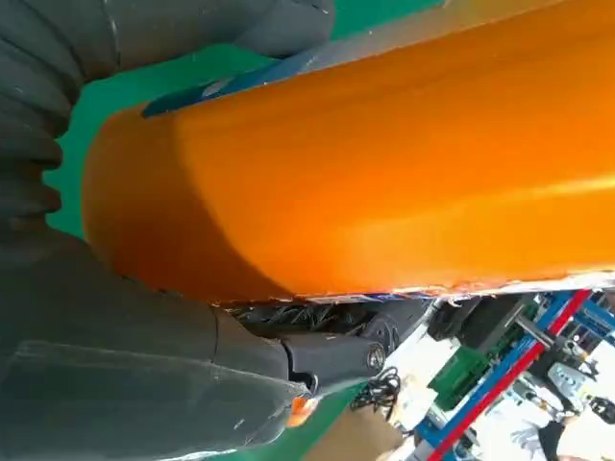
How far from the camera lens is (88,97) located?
0.764 ft

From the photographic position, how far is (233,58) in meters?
0.270

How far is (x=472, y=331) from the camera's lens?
3.084 feet

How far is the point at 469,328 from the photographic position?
37.00 inches

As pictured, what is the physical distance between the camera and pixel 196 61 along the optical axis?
25.7 centimetres

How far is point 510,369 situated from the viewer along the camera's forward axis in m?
2.499

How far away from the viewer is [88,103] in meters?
0.235

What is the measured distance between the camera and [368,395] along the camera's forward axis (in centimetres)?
87.7

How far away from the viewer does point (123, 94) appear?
0.243 metres
